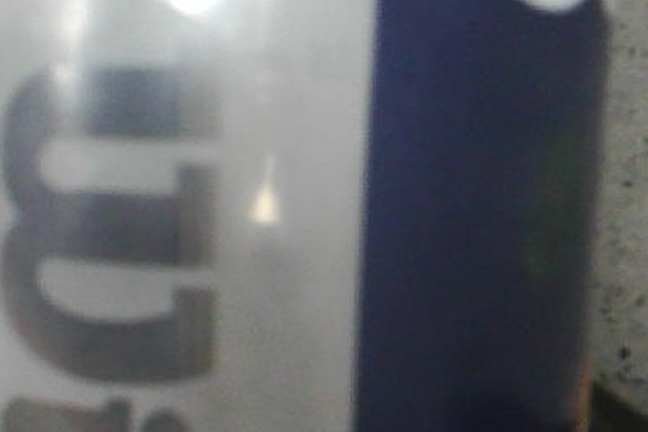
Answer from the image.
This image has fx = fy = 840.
How far does the can at (242, 60) sit from the gripper fingertips in mm? Roughly is fine. Number only.

69

